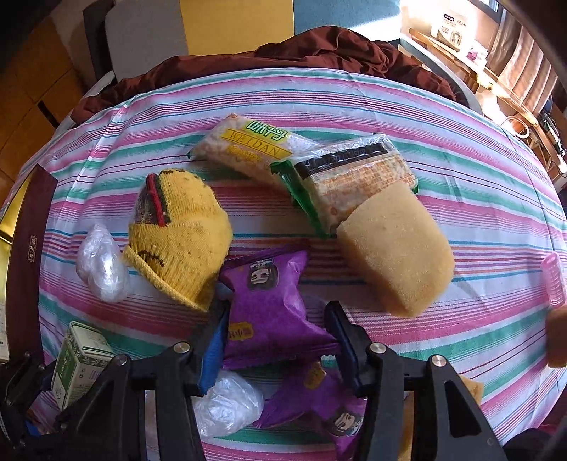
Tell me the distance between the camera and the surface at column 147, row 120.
about 0.200 metres
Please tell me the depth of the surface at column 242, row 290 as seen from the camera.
about 0.100 metres
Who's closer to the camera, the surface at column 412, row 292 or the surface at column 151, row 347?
the surface at column 412, row 292
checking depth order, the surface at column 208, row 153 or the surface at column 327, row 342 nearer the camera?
the surface at column 327, row 342
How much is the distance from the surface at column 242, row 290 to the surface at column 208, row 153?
about 0.113 metres
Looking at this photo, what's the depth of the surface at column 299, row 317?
about 0.090 metres
